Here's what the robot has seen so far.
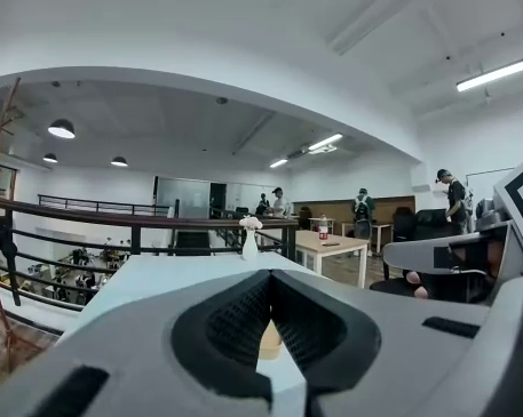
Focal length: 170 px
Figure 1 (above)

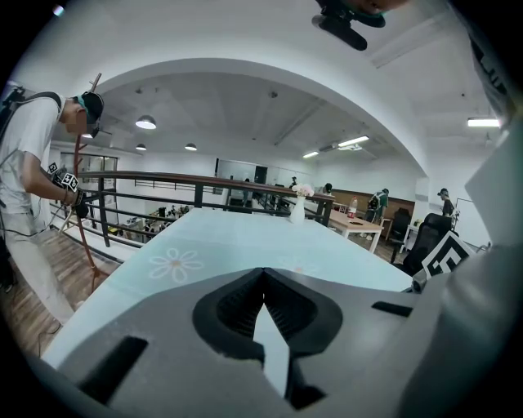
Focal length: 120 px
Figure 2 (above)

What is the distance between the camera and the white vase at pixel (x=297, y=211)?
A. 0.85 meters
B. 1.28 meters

A

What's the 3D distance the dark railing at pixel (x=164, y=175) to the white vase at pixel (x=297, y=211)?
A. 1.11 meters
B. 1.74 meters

A

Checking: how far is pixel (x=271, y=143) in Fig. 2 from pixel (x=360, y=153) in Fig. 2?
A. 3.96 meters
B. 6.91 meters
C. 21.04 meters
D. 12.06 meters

A

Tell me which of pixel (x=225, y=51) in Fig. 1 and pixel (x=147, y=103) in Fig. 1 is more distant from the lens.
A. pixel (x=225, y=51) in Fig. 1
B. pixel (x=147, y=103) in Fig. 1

B

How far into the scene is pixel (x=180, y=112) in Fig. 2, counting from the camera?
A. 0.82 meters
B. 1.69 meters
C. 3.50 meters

C

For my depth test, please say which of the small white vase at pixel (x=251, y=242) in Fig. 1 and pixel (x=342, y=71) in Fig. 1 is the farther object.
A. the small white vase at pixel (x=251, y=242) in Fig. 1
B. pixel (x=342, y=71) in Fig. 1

B

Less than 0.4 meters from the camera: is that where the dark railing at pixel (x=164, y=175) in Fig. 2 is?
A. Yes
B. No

B

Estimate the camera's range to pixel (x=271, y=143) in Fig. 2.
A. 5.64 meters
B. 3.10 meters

A

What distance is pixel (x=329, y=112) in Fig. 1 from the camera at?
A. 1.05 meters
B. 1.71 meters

B

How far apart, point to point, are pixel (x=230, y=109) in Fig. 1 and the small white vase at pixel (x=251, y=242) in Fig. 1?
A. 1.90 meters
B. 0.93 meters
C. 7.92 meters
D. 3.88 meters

D

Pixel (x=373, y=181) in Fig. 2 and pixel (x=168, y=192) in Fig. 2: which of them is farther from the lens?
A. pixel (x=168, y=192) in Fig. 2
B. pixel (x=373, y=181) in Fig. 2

A

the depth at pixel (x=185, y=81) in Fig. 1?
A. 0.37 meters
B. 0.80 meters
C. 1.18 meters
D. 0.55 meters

C

